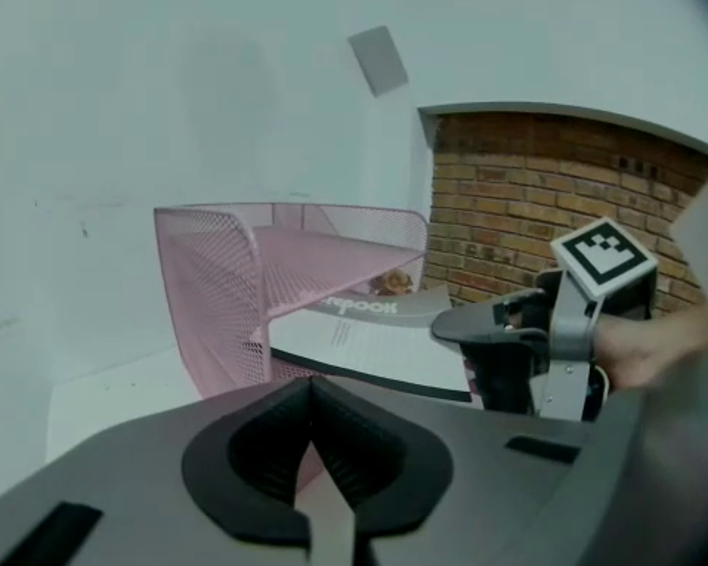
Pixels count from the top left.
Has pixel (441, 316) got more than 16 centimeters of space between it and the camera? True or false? True
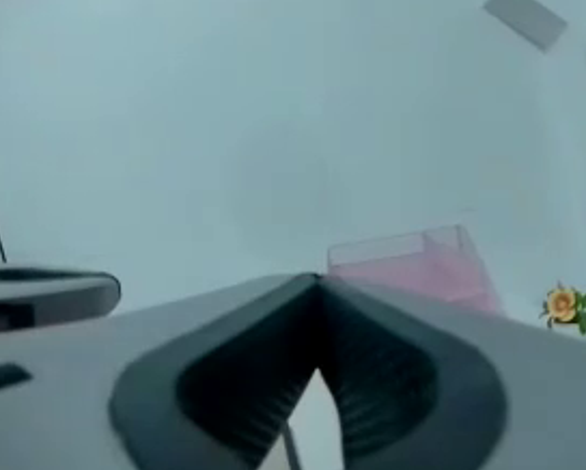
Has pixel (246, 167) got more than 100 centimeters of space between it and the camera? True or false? False
